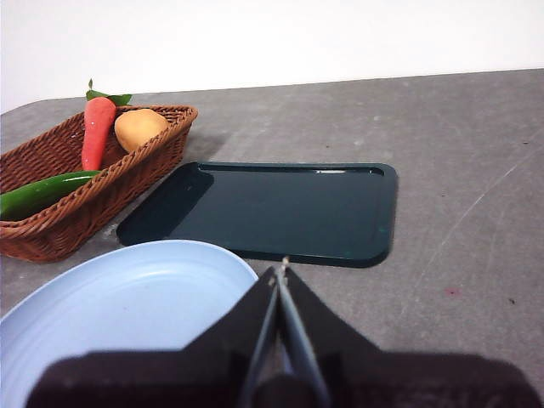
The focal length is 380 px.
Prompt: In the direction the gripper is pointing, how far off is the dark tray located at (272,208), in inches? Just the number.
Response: 9.9

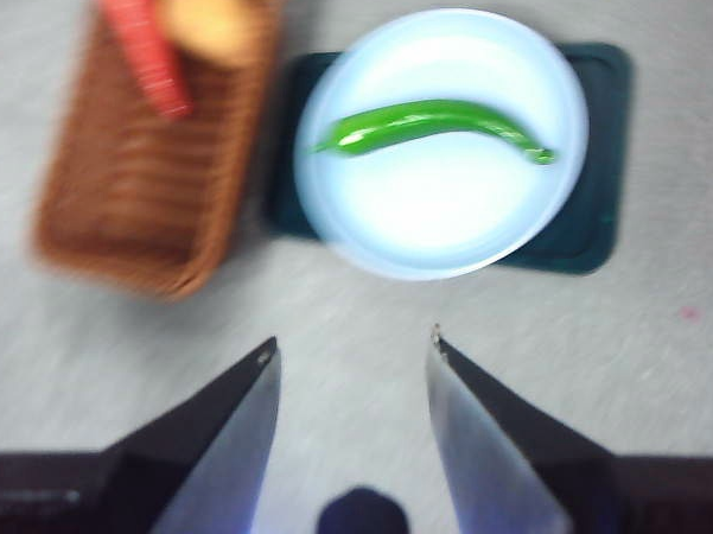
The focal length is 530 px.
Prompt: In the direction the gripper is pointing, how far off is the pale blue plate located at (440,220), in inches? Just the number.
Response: 10.3

